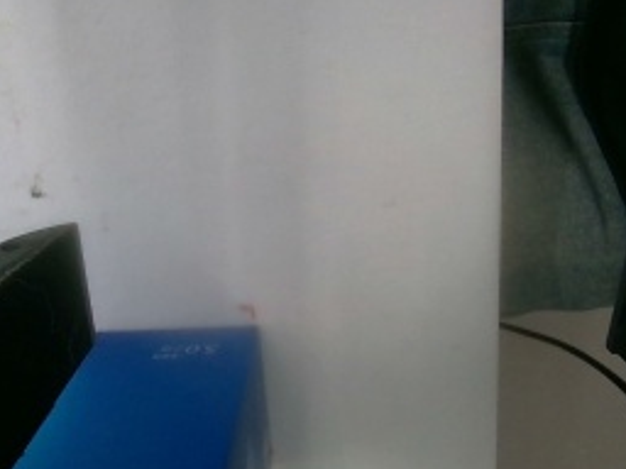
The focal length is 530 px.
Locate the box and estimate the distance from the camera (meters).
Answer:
[145,433], 0.220 meters

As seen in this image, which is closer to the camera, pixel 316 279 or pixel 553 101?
pixel 316 279

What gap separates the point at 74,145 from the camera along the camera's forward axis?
284 mm

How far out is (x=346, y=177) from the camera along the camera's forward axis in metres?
0.290

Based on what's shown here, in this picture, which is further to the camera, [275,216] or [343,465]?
[343,465]

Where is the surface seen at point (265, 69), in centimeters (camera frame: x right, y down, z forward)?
(-2.5, -8.6, 27.5)

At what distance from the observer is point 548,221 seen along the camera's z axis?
37.3cm

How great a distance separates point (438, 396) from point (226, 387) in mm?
141

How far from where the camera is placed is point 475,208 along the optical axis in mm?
295

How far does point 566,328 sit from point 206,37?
3.126 ft

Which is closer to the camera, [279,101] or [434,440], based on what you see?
[279,101]

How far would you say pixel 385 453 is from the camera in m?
0.334

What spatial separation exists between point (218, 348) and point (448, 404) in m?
0.145

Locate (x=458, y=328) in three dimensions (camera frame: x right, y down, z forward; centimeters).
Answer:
(8.4, 5.5, 31.3)

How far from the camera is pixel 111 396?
0.809 feet

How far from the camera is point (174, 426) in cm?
22.4

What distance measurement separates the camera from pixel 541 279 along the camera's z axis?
390 mm

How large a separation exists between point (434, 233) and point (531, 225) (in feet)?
0.380
